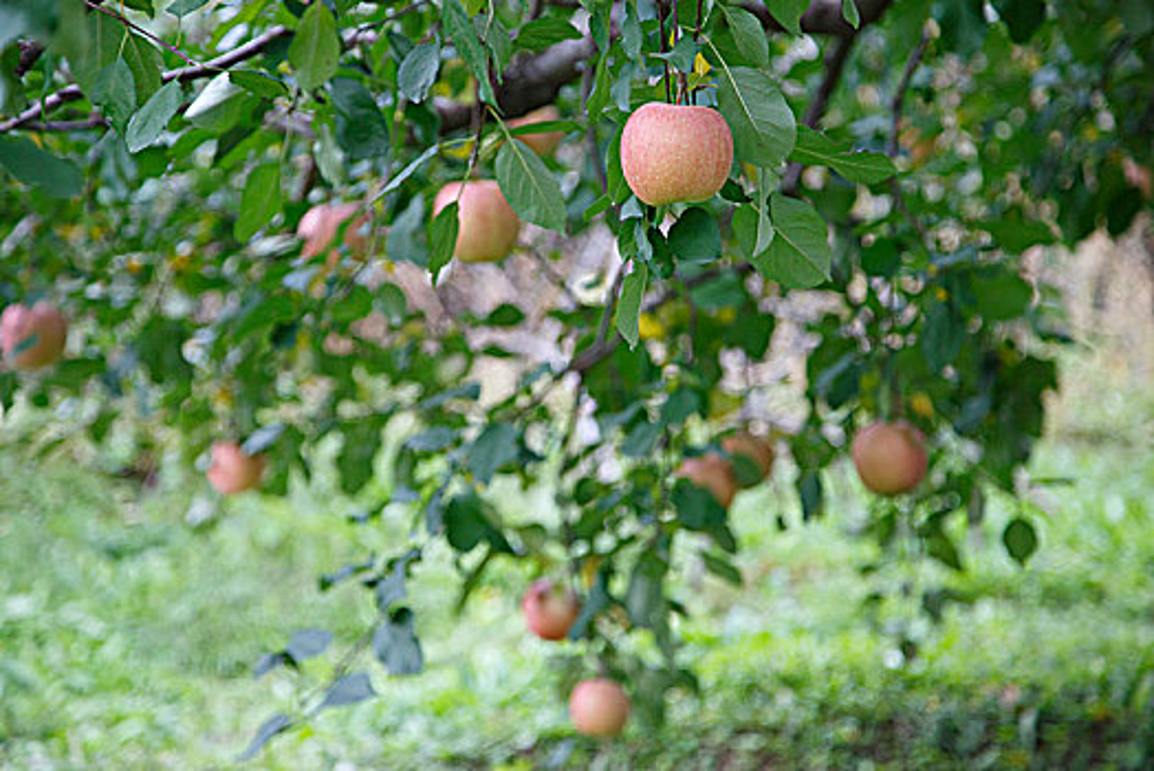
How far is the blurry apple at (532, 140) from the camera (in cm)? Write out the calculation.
Opposite edges: (511, 127), (556, 108)
Actual size ≈ 5.7 cm
Size in pixels = sqrt((556 - 511)^2 + (127 - 108)^2) = 49 px
Focal length ≈ 3130 px
Distance = focal length * actual size / size in pixels = 3130 * 5.7 / 49 = 364.1 cm
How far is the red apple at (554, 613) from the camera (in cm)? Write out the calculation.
Opposite edges: (549, 578), (549, 641)
Actual size ≈ 7.6 cm
Size in pixels = 641 - 578 = 63 px
Distance = focal length * actual size / size in pixels = 3130 * 7.6 / 63 = 377.6 cm
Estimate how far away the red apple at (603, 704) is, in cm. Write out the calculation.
Opposite edges: (568, 707), (630, 707)
Actual size ≈ 7.7 cm
Size in pixels = 630 - 568 = 62 px
Distance = focal length * actual size / size in pixels = 3130 * 7.7 / 62 = 388.7 cm
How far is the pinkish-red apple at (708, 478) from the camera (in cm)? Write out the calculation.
Opposite edges: (682, 461), (734, 498)
Actual size ≈ 7.8 cm
Size in pixels = sqrt((734 - 682)^2 + (498 - 461)^2) = 64 px
Distance = focal length * actual size / size in pixels = 3130 * 7.8 / 64 = 381.5 cm
